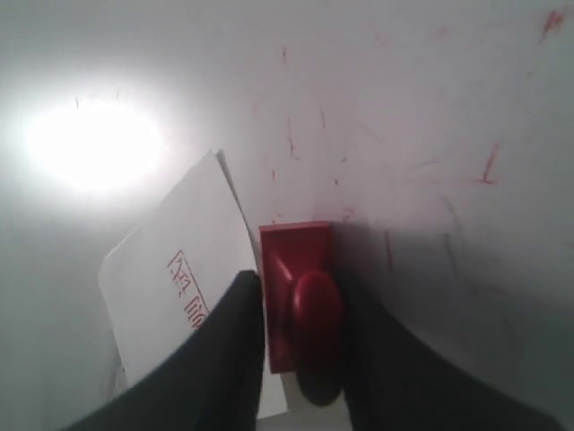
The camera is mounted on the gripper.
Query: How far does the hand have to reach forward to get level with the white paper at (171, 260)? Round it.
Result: 7cm
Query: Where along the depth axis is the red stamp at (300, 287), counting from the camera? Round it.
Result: 10cm
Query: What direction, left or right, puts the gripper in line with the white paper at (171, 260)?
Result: Left
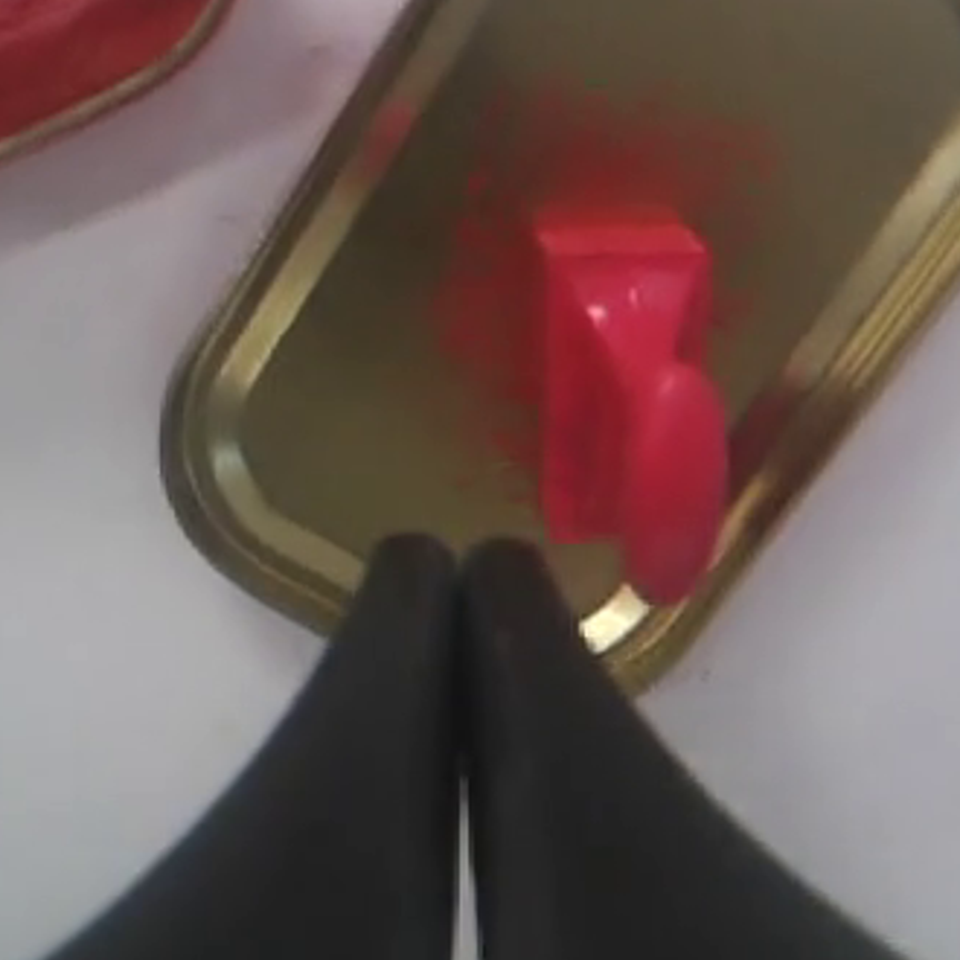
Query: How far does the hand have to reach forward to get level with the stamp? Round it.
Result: 5cm
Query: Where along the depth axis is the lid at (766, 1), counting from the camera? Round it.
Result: 20cm
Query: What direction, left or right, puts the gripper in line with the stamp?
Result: Right
